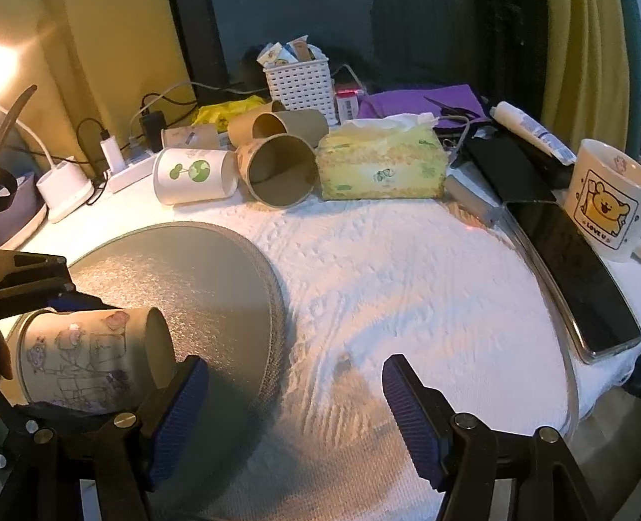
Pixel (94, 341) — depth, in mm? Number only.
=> 116
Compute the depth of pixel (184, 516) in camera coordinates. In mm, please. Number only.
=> 102
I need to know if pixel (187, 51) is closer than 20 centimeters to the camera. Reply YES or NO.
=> NO.
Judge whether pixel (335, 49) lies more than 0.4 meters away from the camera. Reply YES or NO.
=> YES.
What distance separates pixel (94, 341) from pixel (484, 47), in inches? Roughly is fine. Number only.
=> 44
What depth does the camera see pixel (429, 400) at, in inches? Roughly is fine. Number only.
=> 3
